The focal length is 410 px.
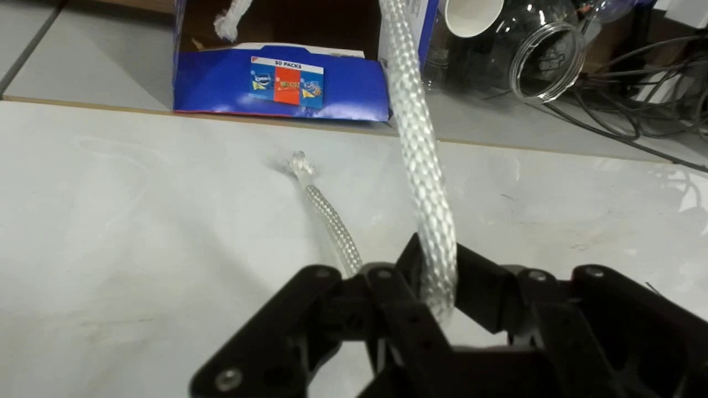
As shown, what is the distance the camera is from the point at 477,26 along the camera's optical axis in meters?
0.584

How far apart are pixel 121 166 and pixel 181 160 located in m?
0.045

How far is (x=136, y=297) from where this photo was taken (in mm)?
230

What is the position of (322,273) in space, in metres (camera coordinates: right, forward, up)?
(-0.010, 0.124, -0.022)

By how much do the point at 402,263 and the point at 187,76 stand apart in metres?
0.363

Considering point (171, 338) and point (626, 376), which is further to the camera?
point (171, 338)

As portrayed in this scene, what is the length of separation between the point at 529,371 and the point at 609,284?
5.1 cm

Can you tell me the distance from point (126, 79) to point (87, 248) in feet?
0.819

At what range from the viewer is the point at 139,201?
0.957 feet

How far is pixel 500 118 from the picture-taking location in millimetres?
680

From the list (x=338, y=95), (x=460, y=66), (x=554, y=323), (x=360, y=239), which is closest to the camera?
(x=554, y=323)

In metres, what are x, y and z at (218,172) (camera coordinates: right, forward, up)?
(-0.117, 0.343, 0.024)

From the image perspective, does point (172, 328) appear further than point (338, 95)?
No

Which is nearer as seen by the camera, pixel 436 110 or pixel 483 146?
pixel 483 146

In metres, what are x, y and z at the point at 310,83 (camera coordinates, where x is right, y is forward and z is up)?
(-0.051, 0.454, 0.133)

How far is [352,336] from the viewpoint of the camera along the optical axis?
0.120 meters

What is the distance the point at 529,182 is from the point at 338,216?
28.7cm

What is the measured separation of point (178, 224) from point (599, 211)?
0.467m

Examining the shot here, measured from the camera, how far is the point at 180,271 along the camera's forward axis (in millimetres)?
252

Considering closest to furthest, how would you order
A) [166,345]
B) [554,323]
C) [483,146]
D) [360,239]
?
[554,323] → [166,345] → [360,239] → [483,146]

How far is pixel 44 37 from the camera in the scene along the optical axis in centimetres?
44.9

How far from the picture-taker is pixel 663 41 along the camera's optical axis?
31.00 inches

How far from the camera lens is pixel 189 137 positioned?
37.3 centimetres
